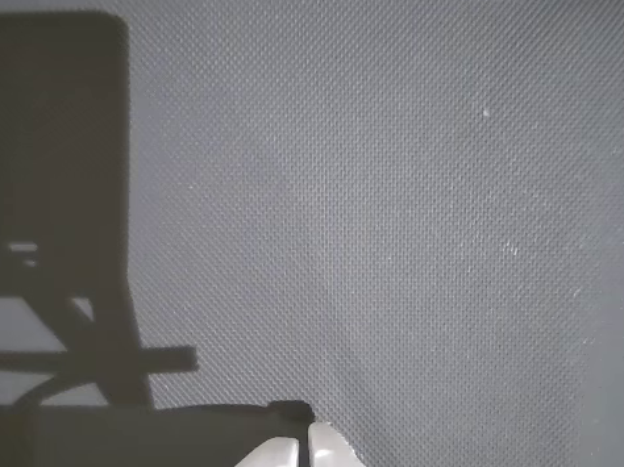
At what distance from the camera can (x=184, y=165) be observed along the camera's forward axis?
0.329 ft

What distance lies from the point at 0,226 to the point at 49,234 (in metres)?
0.011

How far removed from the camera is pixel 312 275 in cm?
10.3

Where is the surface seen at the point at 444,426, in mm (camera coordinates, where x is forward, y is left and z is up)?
(105, -30, -44)

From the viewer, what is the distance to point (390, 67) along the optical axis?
4.15 inches

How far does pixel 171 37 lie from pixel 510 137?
0.076 m

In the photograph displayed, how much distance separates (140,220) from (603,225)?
101mm

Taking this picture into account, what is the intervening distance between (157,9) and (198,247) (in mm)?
52

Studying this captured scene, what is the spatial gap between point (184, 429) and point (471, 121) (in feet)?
0.308

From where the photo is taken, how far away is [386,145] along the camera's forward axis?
0.105 metres

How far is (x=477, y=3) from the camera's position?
4.24 inches

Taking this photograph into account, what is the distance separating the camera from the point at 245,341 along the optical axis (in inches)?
3.98

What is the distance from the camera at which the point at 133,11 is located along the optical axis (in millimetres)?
100

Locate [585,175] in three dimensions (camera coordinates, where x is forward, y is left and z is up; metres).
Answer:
(0.109, -0.058, 0.012)

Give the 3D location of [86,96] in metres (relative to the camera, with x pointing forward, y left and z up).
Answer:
(0.098, 0.050, 0.030)

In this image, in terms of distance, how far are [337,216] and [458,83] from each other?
0.038m

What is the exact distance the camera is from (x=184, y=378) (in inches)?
3.92

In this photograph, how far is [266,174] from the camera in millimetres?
102
